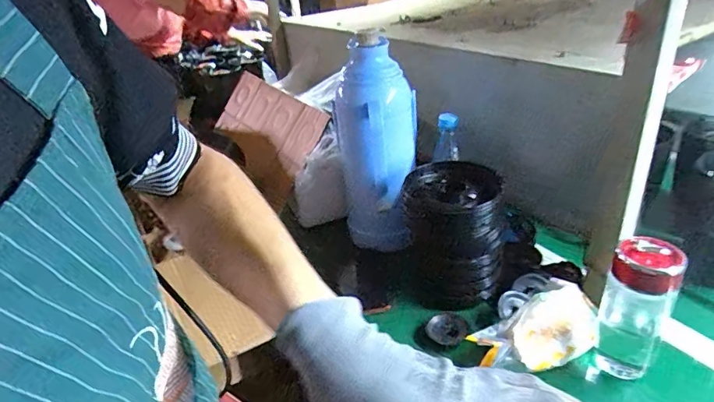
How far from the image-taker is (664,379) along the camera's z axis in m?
0.560

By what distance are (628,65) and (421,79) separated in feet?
1.458

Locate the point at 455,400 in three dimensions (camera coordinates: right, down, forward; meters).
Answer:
(0.052, 0.106, 0.247)

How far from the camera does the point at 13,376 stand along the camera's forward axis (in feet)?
0.589

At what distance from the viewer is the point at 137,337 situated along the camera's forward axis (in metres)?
0.252

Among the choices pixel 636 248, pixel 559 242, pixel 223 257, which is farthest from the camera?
pixel 559 242

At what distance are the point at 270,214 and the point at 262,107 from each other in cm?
70.7

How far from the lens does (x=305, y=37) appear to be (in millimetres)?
1374

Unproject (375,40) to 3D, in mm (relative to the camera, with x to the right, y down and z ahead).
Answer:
(27, -239, 691)

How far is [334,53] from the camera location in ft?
4.146

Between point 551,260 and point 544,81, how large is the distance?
0.290 m

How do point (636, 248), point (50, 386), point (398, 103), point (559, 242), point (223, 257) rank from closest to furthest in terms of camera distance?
1. point (50, 386)
2. point (223, 257)
3. point (636, 248)
4. point (398, 103)
5. point (559, 242)

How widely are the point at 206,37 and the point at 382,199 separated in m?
1.410

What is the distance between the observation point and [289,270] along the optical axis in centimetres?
30.6

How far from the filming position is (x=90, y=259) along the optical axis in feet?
0.714

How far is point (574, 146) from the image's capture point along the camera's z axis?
2.687 feet

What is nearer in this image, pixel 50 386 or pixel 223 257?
pixel 50 386

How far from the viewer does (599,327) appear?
639 mm

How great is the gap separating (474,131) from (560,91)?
9.09 inches

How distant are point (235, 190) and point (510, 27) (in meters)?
0.730

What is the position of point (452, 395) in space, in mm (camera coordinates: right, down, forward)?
(51, 104, 249)

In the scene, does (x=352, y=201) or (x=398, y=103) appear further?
(x=352, y=201)

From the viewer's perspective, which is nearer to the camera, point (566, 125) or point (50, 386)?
point (50, 386)
